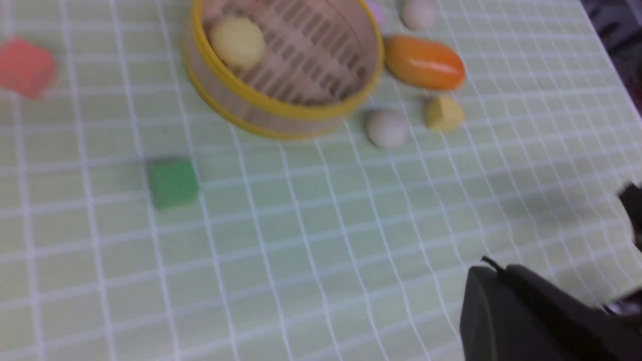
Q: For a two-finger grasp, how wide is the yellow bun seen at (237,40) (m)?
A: Approximately 0.057m.
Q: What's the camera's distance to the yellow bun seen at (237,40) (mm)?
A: Approximately 467mm.
